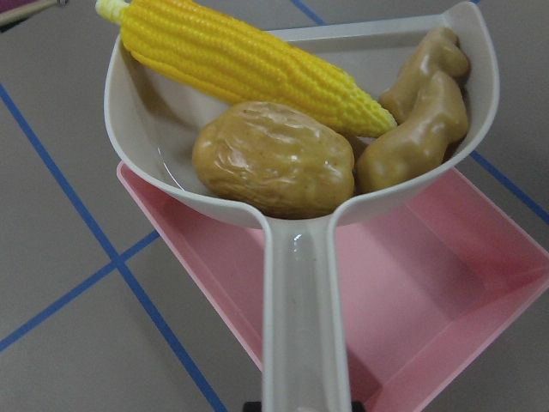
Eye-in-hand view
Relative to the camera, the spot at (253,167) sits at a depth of 18.0cm.
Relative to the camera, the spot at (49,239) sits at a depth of 43.9cm.
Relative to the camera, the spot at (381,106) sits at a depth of 21.8cm.
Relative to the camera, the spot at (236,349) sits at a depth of 39.6cm.
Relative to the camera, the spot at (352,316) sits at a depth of 40.2cm.
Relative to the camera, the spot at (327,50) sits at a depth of 24.3cm.
